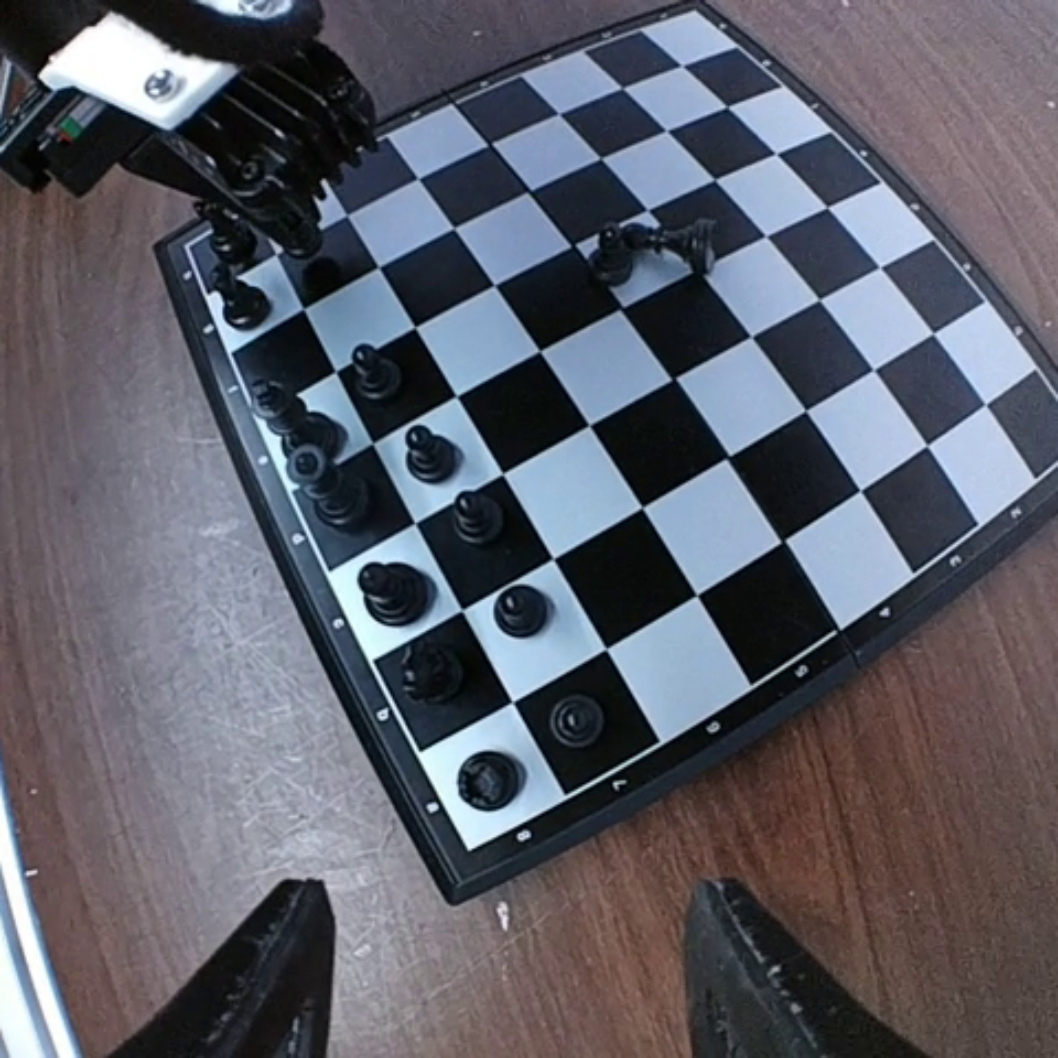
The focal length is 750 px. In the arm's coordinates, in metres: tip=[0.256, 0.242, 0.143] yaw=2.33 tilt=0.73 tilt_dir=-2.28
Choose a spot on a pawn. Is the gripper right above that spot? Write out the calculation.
Pawn: at (477, 516)
Going straight down, the gripper lands at: (546, 838)
Gap right in the picture ≈ -0.017 m
Gap up in the picture ≈ 0.095 m
Picture right, in the arm's axes = (cos(yaw), sin(yaw)) = (cos(2.33), sin(2.33)) = (-0.688, 0.725)
Picture up, in the arm's axes = (-sin(yaw), cos(yaw)) = (-0.725, -0.688)
Move = gap right × picture right + gap up × picture up = -0.017 × (-0.688, 0.725) + 0.095 × (-0.725, -0.688) = (-0.057, -0.078) m
Target = tip + move = (0.256, 0.242) + (-0.057, -0.078) = (0.199, 0.164) m
Distance to move = √((-0.057)² + (-0.078)²) = 0.097 m
Lined up (within 0.02 m)? 0.097 ≥ 0.02, so no
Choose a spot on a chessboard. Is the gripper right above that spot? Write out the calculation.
Chessboard: at (589, 527)
Going straight down, the gripper lands at: (546, 838)
Gap right in the picture ≈ 0.016 m
Gap up in the picture ≈ 0.092 m
Picture right, in the arm's axes = (cos(yaw), sin(yaw)) = (cos(2.33), sin(2.33)) = (-0.688, 0.725)
Picture up, in the arm's axes = (-sin(yaw), cos(yaw)) = (-0.725, -0.688)
Move = gap right × picture right + gap up × picture up = 0.016 × (-0.688, 0.725) + 0.092 × (-0.725, -0.688) = (-0.078, -0.052) m
Target = tip + move = (0.256, 0.242) + (-0.078, -0.052) = (0.178, 0.190) m
Distance to move = √((-0.078)² + (-0.052)²) = 0.094 m
Lined up (within 0.02 m)? 0.094 ≥ 0.02, so no
